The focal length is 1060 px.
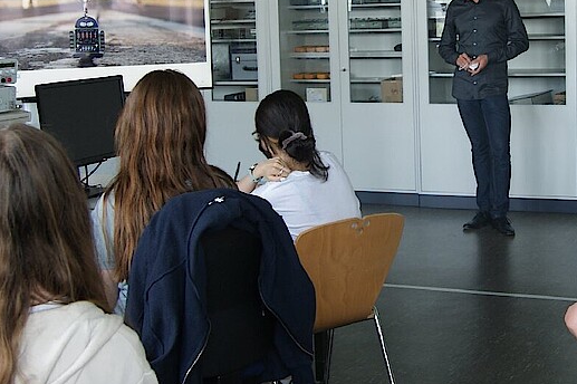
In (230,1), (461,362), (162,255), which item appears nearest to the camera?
(162,255)

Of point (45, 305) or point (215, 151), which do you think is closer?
point (45, 305)

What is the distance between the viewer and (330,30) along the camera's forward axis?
758cm

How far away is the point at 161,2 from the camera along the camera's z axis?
6641 millimetres

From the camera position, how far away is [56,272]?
1.92 metres

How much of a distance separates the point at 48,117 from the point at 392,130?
12.5 feet

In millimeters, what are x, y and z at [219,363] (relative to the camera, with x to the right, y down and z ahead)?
(-168, 424, 2732)

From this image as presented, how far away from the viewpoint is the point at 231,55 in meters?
8.22

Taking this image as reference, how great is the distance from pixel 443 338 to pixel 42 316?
9.16 feet

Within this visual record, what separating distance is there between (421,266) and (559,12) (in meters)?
2.22

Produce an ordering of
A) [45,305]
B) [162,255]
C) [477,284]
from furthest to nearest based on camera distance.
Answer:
[477,284]
[162,255]
[45,305]

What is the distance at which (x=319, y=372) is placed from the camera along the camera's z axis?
3.87m

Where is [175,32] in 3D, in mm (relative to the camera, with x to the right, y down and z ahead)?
(-693, -984, 6626)

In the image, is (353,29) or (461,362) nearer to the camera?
(461,362)

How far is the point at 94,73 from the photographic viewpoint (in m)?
6.45

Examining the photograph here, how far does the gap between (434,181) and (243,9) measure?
6.59 feet

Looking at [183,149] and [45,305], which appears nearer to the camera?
[45,305]

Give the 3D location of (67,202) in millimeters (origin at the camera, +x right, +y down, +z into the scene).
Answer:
(-386, 16, 1942)

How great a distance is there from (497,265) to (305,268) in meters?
2.67

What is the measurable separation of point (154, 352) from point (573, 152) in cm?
480

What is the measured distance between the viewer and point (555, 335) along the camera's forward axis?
4.37 metres

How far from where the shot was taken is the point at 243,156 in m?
8.22

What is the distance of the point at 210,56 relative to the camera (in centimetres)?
682
